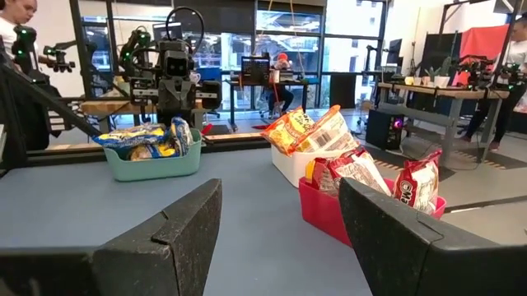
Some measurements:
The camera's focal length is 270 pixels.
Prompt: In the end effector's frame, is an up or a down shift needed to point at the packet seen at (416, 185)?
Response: down

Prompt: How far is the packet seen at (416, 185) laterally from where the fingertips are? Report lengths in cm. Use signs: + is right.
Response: 16.3

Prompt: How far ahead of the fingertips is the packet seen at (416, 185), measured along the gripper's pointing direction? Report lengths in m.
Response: 0.170

